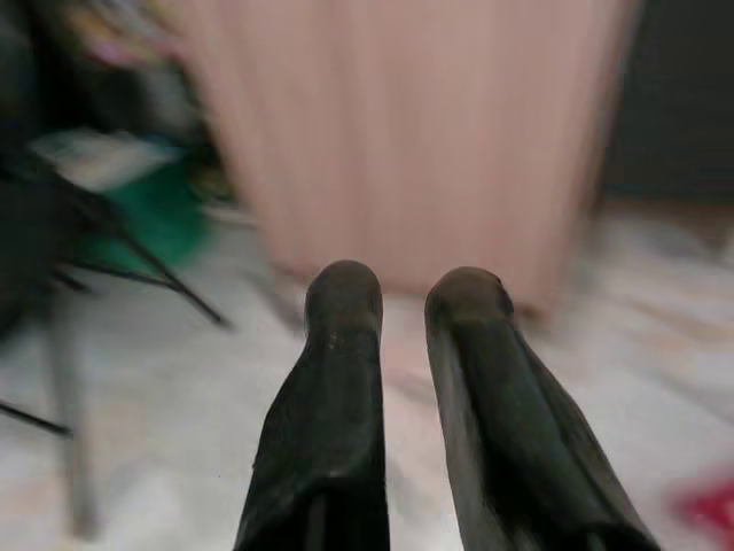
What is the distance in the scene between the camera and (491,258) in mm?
826

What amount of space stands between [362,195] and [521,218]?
268 mm

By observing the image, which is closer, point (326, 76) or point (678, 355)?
point (326, 76)

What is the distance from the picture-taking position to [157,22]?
1.06 metres

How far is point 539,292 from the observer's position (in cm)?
84.5

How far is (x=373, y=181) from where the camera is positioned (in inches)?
30.72

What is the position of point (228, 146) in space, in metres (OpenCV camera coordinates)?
(-0.251, -0.228, 0.824)

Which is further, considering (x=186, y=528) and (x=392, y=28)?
(x=186, y=528)

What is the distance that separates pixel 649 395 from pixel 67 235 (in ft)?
3.46

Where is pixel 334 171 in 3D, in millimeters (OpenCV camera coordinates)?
(-61, -176, 792)

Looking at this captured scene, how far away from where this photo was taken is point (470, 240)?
811 millimetres

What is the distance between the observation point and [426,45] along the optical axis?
0.58 meters

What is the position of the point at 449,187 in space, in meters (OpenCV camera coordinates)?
(0.126, -0.140, 0.745)

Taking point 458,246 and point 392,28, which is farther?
point 458,246

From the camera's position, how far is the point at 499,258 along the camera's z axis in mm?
821

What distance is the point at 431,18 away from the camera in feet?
1.83

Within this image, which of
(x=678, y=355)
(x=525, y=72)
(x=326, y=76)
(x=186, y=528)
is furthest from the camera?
(x=678, y=355)

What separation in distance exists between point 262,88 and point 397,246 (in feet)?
1.17

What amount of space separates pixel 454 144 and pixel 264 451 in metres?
0.67

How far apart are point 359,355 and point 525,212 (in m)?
0.73

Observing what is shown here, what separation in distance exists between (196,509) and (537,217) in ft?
2.44

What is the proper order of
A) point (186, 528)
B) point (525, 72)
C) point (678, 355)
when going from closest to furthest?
point (525, 72) < point (186, 528) < point (678, 355)

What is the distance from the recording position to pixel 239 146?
817 mm
